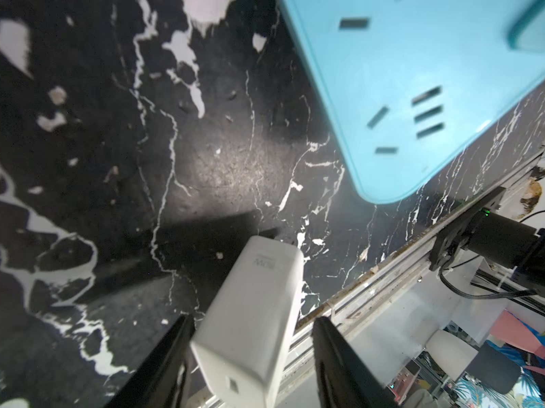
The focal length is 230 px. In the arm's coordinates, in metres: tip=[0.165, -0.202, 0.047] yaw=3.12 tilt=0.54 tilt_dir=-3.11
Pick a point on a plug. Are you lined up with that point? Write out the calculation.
Plug: pixel (254, 318)
Spot straight below the gripper: (255, 328)
Gap right in the image ≈ -0.001 m
Gap up in the image ≈ 0.007 m
Image right, in the arm's axes = (cos(yaw), sin(yaw)) = (cos(3.12), sin(3.12)) = (-1.000, 0.022)
Image up, in the arm's axes = (-sin(yaw), cos(yaw)) = (-0.022, -1.000)
Move = gap right × image right + gap up × image up = -0.001 × (-1.000, 0.022) + 0.007 × (-0.022, -1.000) = (0.001, -0.007) m
Target = tip + move = (0.165, -0.202) + (0.001, -0.007) = (0.166, -0.209) m
Length of the move = √(0.001² + (-0.007)²) = 0.007 m
Lined up (within 0.02 m)? 0.007 < 0.02, so yes
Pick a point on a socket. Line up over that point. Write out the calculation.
Socket: pixel (414, 88)
Spot straight below the gripper: (255, 328)
Gap right in the image ≈ 0.048 m
Gap up in the image ≈ 0.085 m
Image right, in the arm's axes = (cos(yaw), sin(yaw)) = (cos(3.12), sin(3.12)) = (-1.000, 0.022)
Image up, in the arm's axes = (-sin(yaw), cos(yaw)) = (-0.022, -1.000)
Move = gap right × image right + gap up × image up = 0.048 × (-1.000, 0.022) + 0.085 × (-0.022, -1.000) = (-0.050, -0.084) m
Target = tip + move = (0.165, -0.202) + (-0.050, -0.084) = (0.115, -0.286) m
Length of the move = √((-0.050)² + (-0.084)²) = 0.098 m
Already lined up (within 0.02 m)? 0.098 ≥ 0.02, so no
